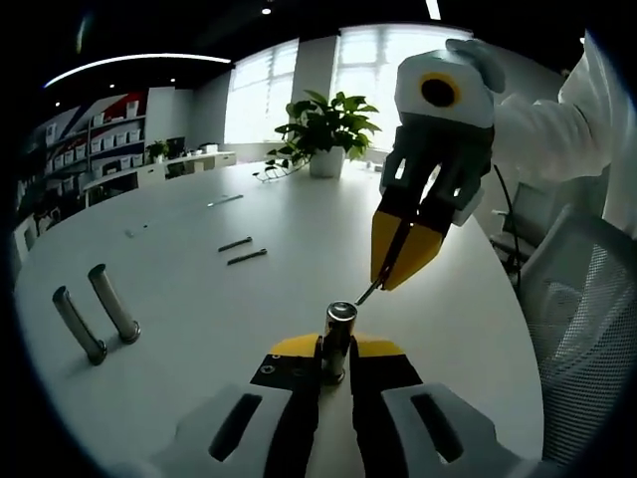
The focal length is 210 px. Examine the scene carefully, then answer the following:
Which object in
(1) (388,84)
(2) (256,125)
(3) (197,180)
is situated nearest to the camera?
(3) (197,180)

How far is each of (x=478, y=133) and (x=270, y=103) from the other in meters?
3.686

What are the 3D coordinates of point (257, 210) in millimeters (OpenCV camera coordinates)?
(-145, -64, 390)

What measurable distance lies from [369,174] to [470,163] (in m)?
0.977

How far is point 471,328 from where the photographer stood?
0.160m

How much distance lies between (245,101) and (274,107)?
0.809 metres

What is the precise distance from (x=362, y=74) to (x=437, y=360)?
2933mm

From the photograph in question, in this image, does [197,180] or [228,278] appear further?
[197,180]

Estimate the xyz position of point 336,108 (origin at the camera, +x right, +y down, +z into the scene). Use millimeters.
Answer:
(21, -543, 724)

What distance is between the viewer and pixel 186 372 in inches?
3.84

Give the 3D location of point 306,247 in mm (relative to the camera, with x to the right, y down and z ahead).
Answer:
(-34, 5, 276)

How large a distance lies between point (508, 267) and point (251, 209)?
180.5 cm

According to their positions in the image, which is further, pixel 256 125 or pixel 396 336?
pixel 256 125

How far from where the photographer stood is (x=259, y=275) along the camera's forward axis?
0.692 ft

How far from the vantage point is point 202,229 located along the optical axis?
29.3 centimetres

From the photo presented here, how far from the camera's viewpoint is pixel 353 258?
263 millimetres

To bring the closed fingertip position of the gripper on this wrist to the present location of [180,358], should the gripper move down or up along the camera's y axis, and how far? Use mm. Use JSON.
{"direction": "down", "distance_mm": 25}

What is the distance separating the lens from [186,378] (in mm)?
93

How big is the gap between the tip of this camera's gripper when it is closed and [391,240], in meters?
0.071

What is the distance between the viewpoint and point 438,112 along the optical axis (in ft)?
0.363

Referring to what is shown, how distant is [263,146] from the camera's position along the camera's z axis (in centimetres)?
315.9

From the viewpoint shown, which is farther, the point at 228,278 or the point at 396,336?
the point at 228,278

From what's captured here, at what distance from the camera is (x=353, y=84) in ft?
6.951

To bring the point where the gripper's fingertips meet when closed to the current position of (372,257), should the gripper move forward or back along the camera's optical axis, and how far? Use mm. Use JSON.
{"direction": "forward", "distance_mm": 19}

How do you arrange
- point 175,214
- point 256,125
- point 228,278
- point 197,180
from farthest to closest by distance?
1. point 256,125
2. point 197,180
3. point 175,214
4. point 228,278

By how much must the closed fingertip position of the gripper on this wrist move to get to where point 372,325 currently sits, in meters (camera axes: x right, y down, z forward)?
(0.031, 0.010, 0.049)

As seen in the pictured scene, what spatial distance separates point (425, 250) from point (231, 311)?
0.158 m
